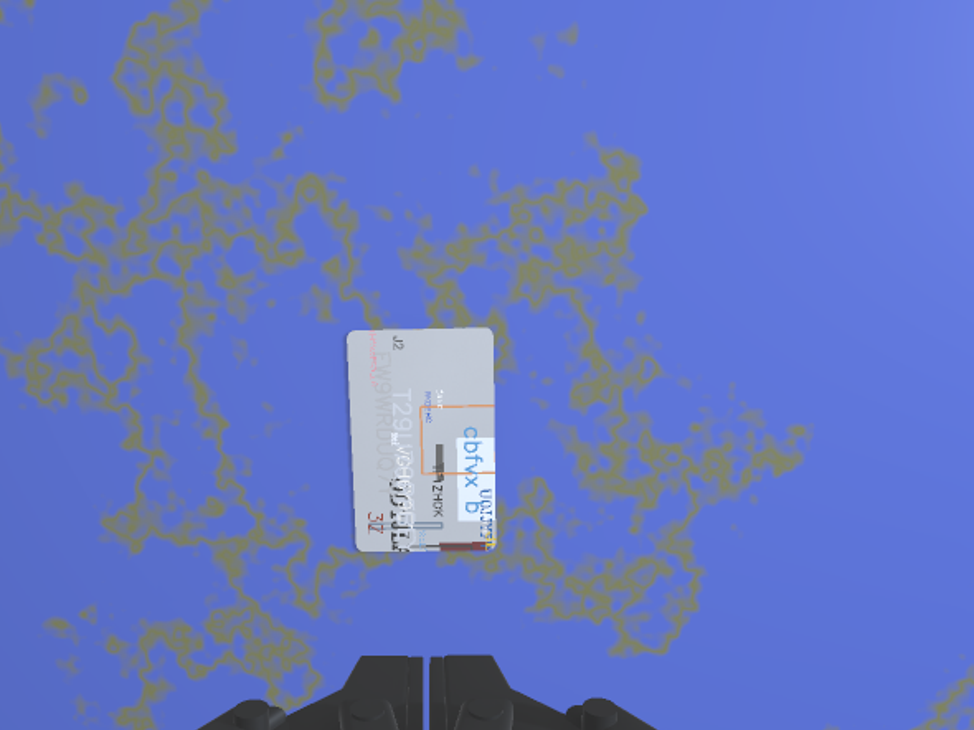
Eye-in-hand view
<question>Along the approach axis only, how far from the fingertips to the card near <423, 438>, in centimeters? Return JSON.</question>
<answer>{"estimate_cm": 18.5}</answer>
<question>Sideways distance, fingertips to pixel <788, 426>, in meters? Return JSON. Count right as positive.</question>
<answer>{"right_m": 0.134}</answer>
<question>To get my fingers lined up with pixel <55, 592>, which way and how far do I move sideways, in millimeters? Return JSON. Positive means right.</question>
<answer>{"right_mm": -148}</answer>
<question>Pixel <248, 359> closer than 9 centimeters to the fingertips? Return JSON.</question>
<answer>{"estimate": false}</answer>
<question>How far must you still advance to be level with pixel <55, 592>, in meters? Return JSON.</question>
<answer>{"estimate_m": 0.193}</answer>
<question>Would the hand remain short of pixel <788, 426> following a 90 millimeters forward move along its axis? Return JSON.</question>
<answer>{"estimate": true}</answer>
